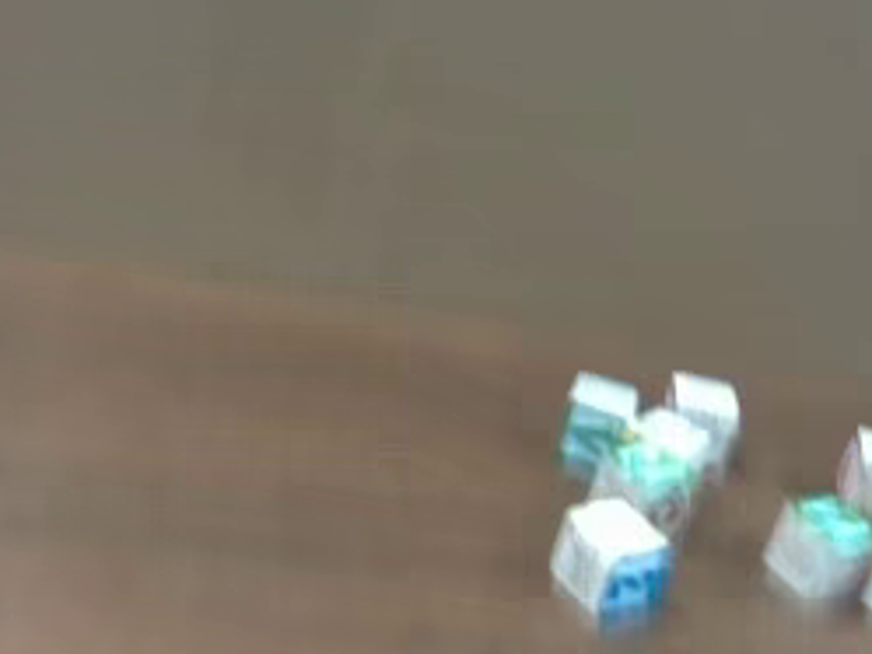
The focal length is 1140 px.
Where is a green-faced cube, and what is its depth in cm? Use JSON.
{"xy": [824, 543], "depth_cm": 45.5}
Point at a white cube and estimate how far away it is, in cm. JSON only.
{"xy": [607, 561], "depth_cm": 41.4}
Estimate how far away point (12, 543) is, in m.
0.397
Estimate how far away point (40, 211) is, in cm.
60.0
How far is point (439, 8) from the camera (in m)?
0.553
